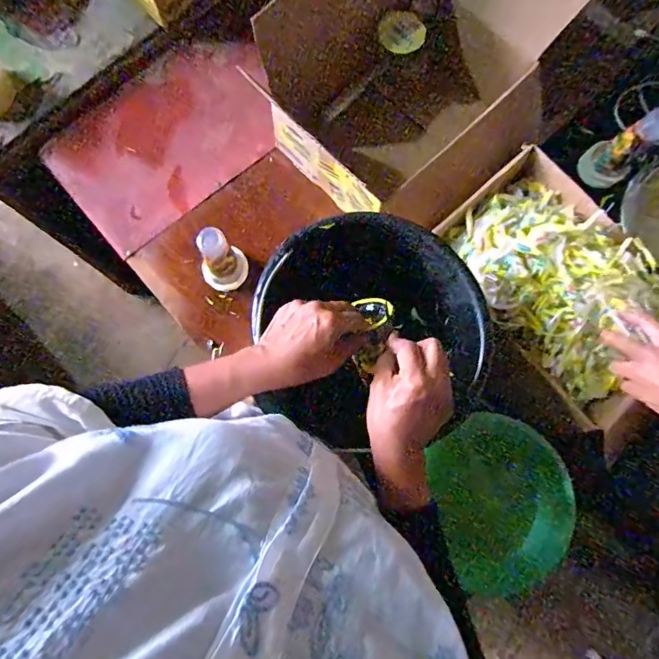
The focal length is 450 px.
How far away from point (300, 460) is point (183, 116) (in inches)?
27.90

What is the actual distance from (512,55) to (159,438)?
30.05 inches

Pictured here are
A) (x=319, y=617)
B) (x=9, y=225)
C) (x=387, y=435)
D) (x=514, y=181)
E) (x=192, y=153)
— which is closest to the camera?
(x=319, y=617)

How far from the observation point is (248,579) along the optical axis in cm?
22.2

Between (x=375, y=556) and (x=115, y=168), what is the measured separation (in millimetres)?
763

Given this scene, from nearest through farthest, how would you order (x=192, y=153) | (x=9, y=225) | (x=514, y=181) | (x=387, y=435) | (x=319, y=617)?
(x=319, y=617) < (x=387, y=435) < (x=514, y=181) < (x=192, y=153) < (x=9, y=225)

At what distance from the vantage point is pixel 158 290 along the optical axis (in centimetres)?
74.0

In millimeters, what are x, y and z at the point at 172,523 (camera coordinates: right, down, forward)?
(-79, 97, 224)

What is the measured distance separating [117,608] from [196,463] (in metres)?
0.08

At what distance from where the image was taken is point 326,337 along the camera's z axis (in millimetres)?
436

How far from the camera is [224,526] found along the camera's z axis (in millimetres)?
237

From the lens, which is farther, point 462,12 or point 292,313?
point 462,12

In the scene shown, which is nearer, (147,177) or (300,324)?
(300,324)

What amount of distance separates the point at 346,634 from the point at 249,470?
0.319ft

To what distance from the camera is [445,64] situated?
73.7 centimetres

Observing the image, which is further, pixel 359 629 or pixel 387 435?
pixel 387 435

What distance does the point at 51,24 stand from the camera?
761 millimetres

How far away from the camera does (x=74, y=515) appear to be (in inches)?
8.26

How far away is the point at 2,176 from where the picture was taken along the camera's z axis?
2.461 ft

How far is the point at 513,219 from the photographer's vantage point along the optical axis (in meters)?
0.65

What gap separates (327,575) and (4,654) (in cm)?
14.9

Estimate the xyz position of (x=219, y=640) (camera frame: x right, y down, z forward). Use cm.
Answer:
(-4.8, 13.2, 19.2)

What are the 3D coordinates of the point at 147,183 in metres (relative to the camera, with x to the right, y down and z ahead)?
(-0.318, -0.254, 0.765)
